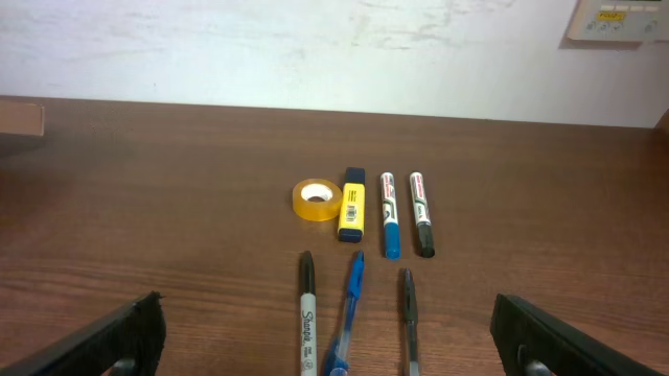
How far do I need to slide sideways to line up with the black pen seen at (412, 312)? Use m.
0.065m right.
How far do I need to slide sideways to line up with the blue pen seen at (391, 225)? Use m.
0.060m right.
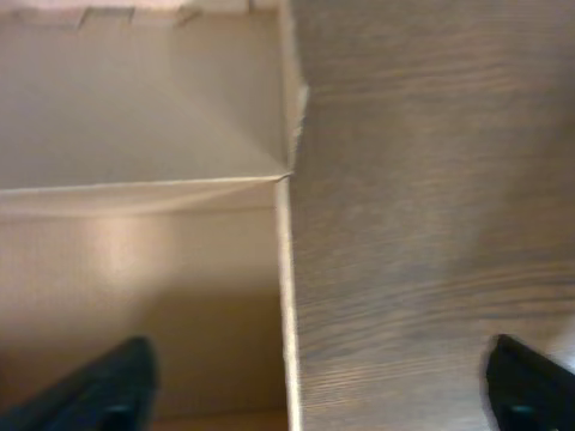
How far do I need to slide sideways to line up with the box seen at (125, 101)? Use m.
0.093m left.
